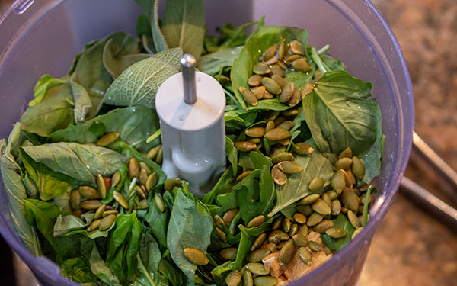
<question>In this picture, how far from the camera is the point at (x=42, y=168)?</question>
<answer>about 0.441 meters</answer>
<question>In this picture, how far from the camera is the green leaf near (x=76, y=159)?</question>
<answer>about 0.443 meters</answer>
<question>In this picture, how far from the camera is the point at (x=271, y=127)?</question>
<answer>about 0.447 meters</answer>
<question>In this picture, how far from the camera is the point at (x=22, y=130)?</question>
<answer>about 0.455 meters</answer>
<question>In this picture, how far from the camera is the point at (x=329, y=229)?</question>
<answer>about 0.426 meters</answer>
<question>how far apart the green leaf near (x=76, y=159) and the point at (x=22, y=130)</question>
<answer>about 0.039 meters</answer>
